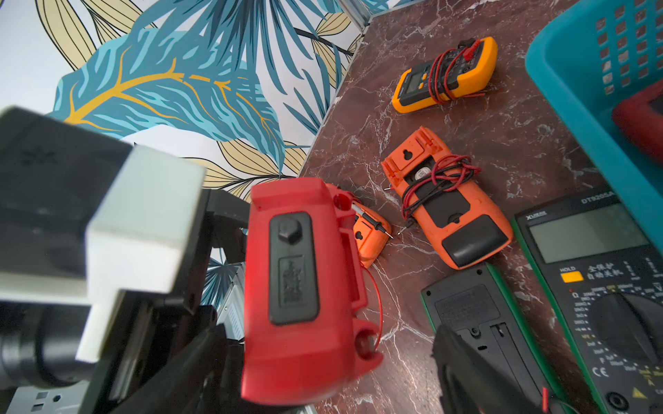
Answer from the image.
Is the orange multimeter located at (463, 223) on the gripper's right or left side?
Right.
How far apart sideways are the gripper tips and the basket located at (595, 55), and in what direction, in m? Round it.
0.23 m right.
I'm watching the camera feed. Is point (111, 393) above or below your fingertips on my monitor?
Below.
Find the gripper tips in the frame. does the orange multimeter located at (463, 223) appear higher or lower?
Higher.
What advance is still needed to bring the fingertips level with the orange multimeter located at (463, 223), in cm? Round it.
16 cm.
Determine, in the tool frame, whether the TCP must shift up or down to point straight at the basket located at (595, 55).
Up.
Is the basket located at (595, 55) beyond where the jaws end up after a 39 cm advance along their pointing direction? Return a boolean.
False
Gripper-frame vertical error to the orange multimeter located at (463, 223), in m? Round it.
0.05 m down.
